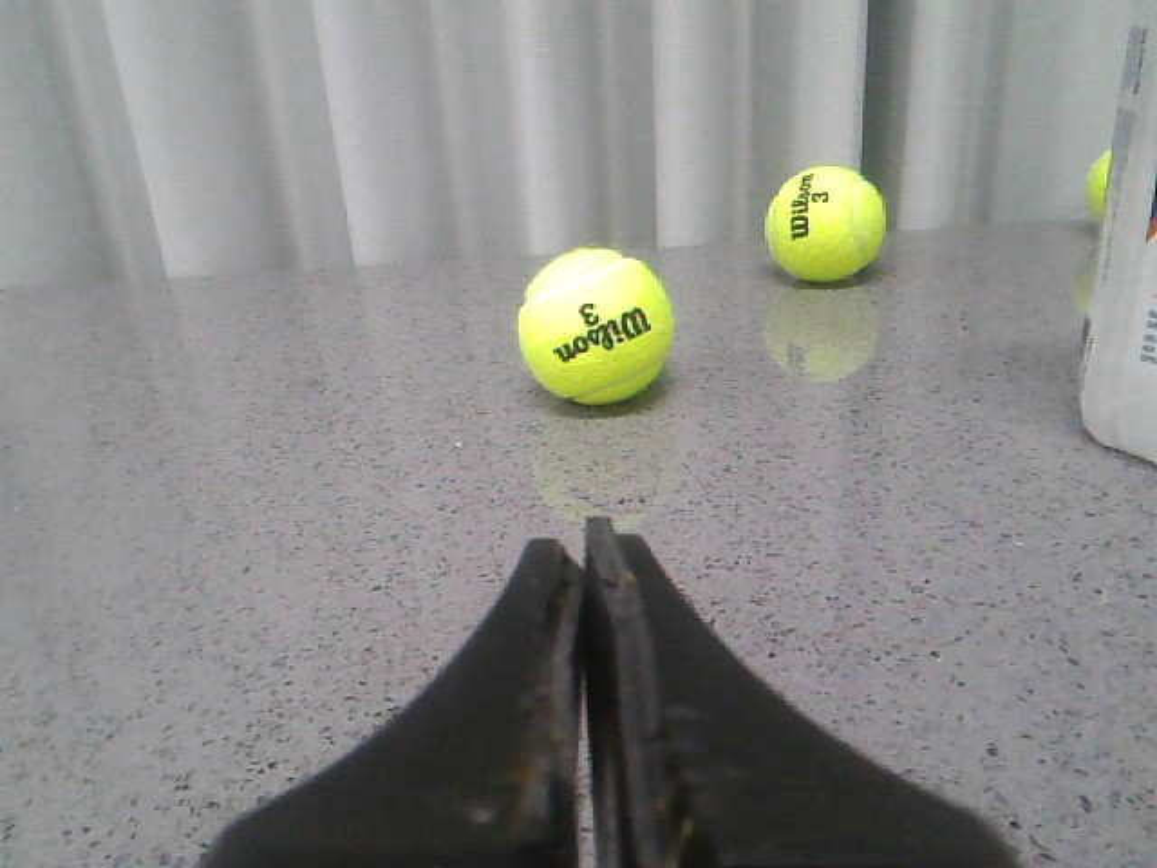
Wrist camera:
**For my lab report, what is the width of the tennis ball located at (597, 317)?**
The tennis ball located at (597, 317): about 6.4 centimeters.

**Please tell me the depth of the tennis ball located at (597, 317) as seen from the camera.**
The camera is 36.0 centimeters from the tennis ball located at (597, 317).

